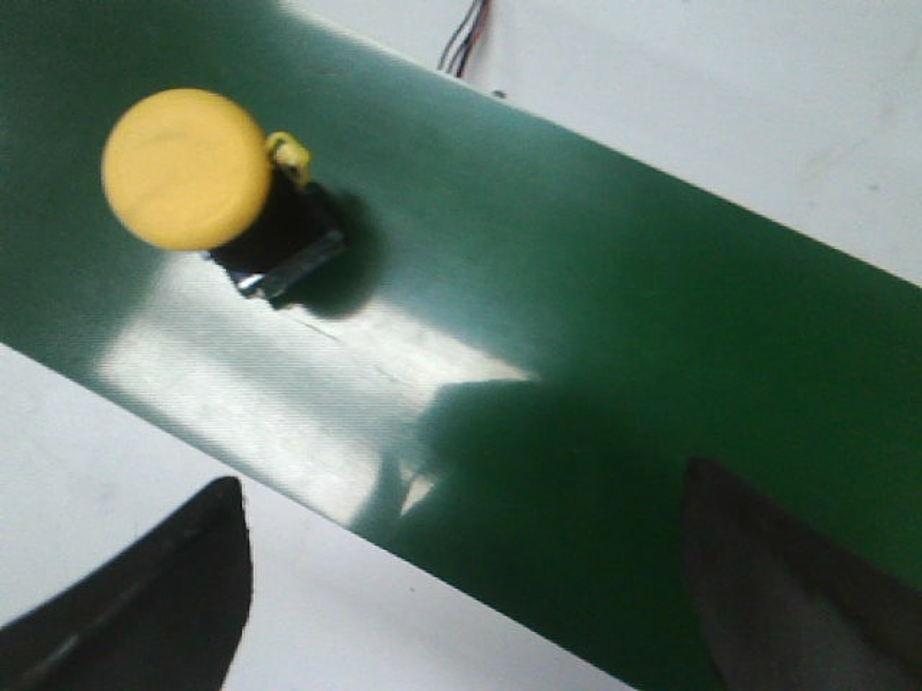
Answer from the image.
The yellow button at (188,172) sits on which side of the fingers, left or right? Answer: left
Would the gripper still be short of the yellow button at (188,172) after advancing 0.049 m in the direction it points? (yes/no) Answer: yes
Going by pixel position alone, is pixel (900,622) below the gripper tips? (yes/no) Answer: yes
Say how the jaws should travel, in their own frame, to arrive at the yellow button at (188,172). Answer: left 0.061 m, up 0.049 m, forward 0.061 m
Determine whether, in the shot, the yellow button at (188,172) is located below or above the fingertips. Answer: above
